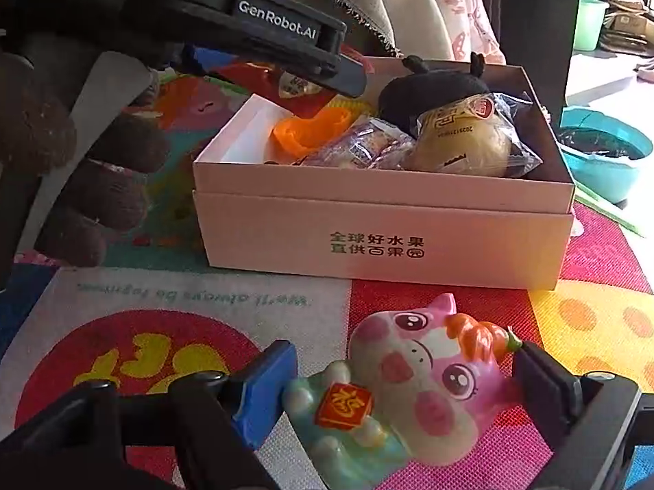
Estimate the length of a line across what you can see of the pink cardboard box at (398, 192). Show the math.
Real size ≈ 19.5 cm
Endpoints: (195, 185), (571, 198)
Size in the image = √((571 − 195)² + (198 − 185)²) = 376 px
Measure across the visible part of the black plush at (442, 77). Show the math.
Real size ≈ 9.1 cm
Endpoints: (378, 113), (482, 55)
Size in the image = √((482 − 378)² + (113 − 55)²) = 119 px
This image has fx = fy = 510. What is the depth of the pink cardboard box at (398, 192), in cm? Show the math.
Distance from the camera = focal length × real size / size in the image = 510 × 19.5 / 376 = 26.4 cm
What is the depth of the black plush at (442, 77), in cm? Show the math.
Distance from the camera = focal length × real size / size in the image = 510 × 9.1 / 119 = 39.0 cm
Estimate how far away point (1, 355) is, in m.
0.214
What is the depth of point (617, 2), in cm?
287.6
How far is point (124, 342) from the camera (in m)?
0.234
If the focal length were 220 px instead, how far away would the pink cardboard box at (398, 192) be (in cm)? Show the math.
Distance from the camera = focal length × real size / size in the image = 220 × 19.5 / 376 = 11.4 cm
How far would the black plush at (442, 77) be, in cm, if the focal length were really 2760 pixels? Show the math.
Distance from the camera = focal length × real size / size in the image = 2760 × 9.1 / 119 = 211.1 cm
